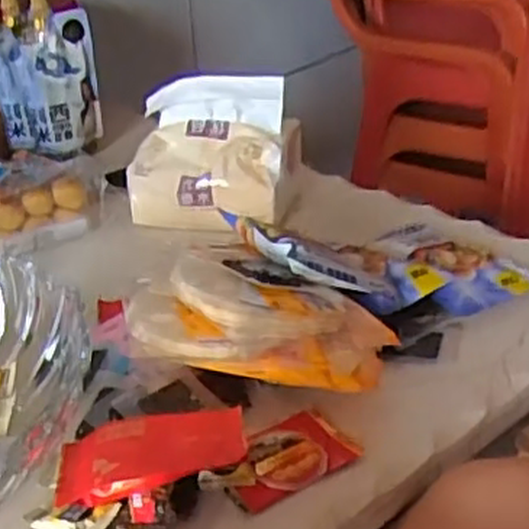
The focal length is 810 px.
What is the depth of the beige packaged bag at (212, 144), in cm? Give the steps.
Opposite edges: (128, 164), (298, 163)
Physical size ~ 14.4 cm
Apparent size = sqrt((298 - 128)**2 + (164 - 163)**2) = 170 px
Depth = focal length * physical size / apparent size = 810 * 14.4 / 170 = 68.6 cm
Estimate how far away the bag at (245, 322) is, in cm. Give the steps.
Opposite edges: (137, 288), (397, 345)
Physical size ~ 15.9 cm
Apparent size = sqrt((397 - 137)**2 + (345 - 288)**2) = 266 px
Depth = focal length * physical size / apparent size = 810 * 15.9 / 266 = 48.4 cm
